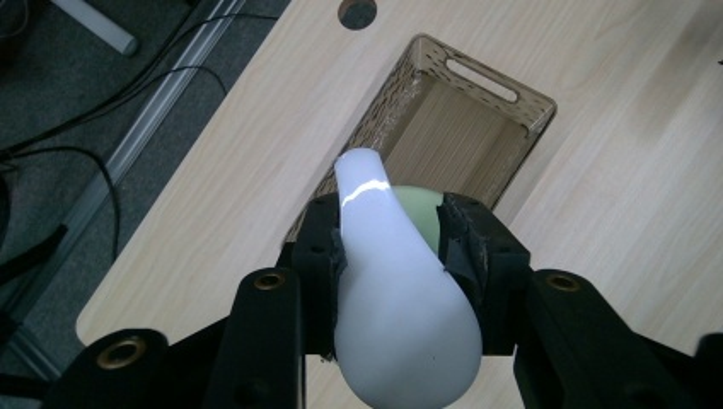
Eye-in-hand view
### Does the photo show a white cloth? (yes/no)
No.

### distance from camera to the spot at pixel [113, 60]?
125.5 centimetres.

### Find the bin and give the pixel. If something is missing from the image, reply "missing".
[476, 103]

